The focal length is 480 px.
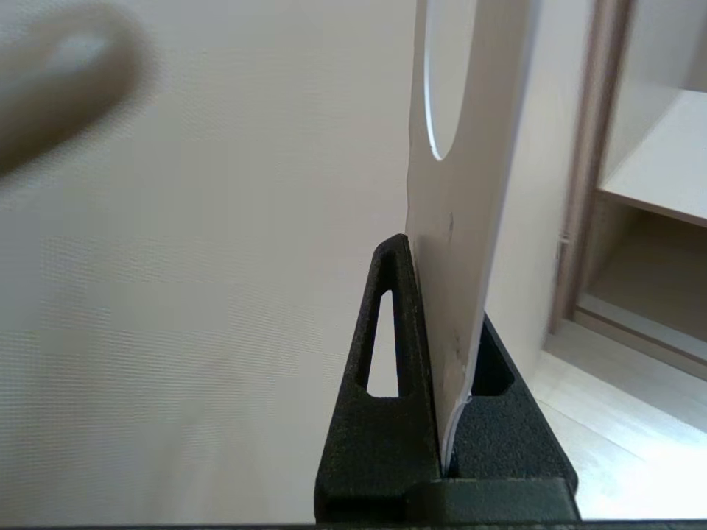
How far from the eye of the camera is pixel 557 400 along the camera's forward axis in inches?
42.34

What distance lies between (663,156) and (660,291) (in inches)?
13.65

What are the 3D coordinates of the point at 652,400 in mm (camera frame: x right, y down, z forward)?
(661, 300, 1031)

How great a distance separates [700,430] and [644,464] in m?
0.149

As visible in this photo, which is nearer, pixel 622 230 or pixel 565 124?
pixel 565 124

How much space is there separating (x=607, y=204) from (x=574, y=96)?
1.051ft

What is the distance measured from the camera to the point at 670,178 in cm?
95.4

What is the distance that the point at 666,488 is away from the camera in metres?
0.908

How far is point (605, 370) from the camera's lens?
1.101m

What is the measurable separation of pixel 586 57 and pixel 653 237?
2.327ft

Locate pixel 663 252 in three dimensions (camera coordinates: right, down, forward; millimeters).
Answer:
(822, -35, 1240)

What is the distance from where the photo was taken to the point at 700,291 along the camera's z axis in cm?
113.6

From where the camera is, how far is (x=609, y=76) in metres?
0.816

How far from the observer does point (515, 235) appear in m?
0.812

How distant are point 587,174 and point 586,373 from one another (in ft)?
1.558

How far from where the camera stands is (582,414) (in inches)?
41.06

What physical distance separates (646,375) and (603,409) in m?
0.141

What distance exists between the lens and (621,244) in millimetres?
1274

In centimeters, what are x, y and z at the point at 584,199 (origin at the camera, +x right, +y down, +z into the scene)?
(47.4, -13.6, 96.9)
